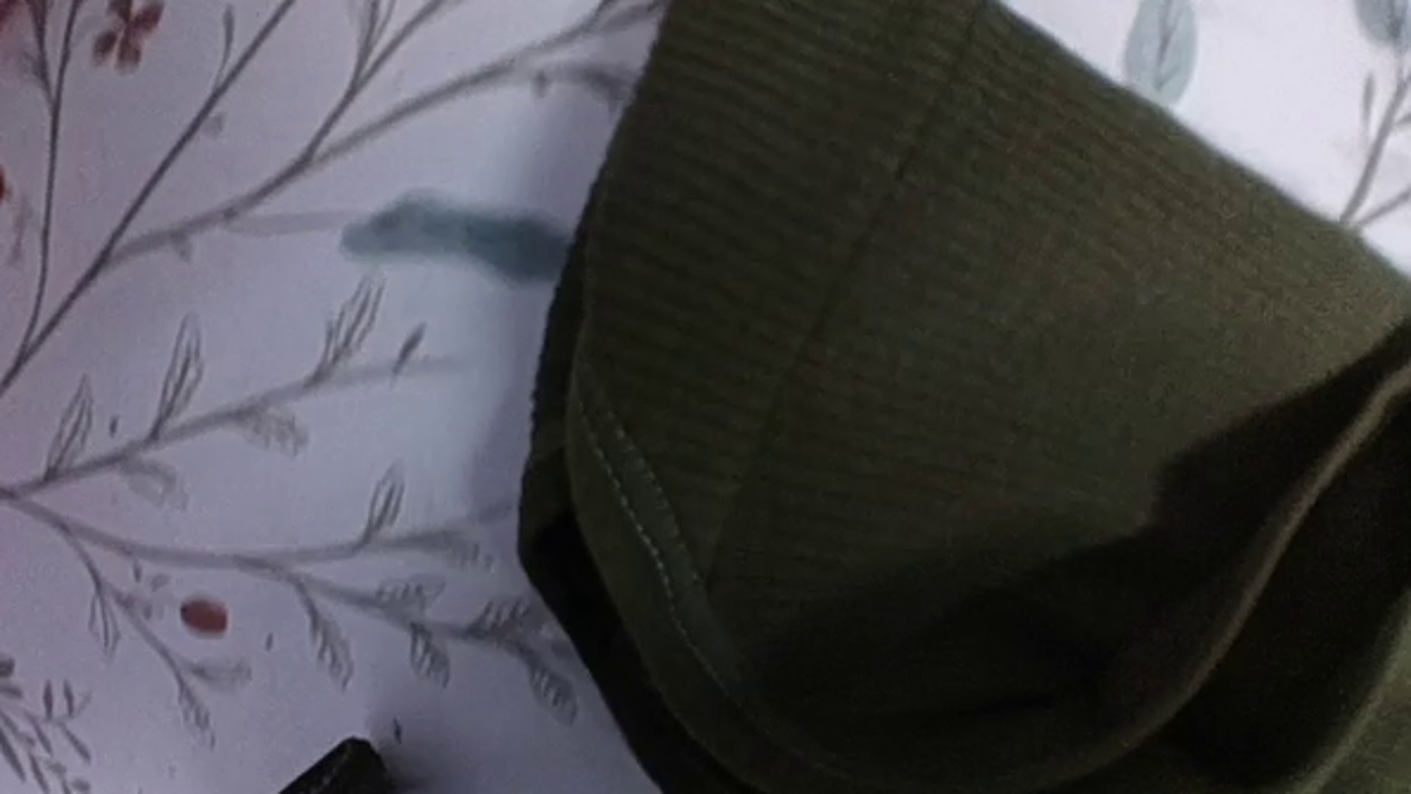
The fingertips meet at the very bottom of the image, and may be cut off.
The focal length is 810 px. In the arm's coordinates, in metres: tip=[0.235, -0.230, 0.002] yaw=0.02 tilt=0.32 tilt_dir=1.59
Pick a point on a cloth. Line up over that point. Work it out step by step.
Cloth: pixel (1001, 481)
Spot straight below the gripper: (709, 791)
Error right in the picture ≈ 0.033 m
Error up in the picture ≈ 0.041 m
Picture right, in the arm's axes = (cos(yaw), sin(yaw)) = (cos(0.02), sin(0.02)) = (1.000, 0.020)
Picture up, in the arm's axes = (-sin(yaw), cos(yaw)) = (-0.020, 1.000)
Move = error right × picture right + error up × picture up = 0.033 × (1.000, 0.020) + 0.041 × (-0.020, 1.000) = (0.032, 0.042) m
Target = tip + move = (0.235, -0.230) + (0.032, 0.042) = (0.267, -0.188) m
Distance to move = √(0.032² + 0.042²) = 0.053 m
Already lined up (within 0.02 m)? 0.053 ≥ 0.02, so no
